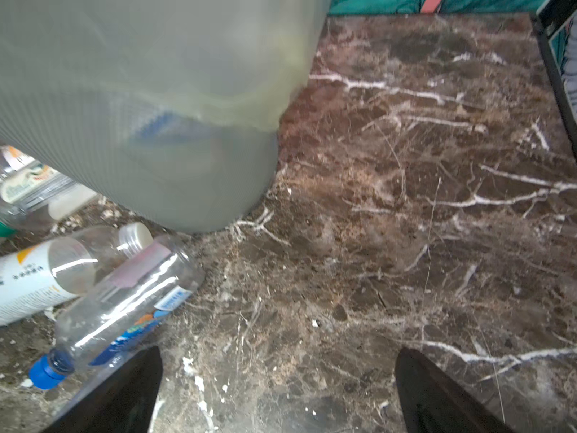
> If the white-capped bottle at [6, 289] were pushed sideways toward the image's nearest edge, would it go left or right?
left
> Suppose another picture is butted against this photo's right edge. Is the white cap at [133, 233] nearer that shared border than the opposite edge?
no
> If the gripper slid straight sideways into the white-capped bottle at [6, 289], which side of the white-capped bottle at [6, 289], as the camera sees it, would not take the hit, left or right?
left
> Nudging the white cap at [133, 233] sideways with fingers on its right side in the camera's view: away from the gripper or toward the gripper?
away from the gripper
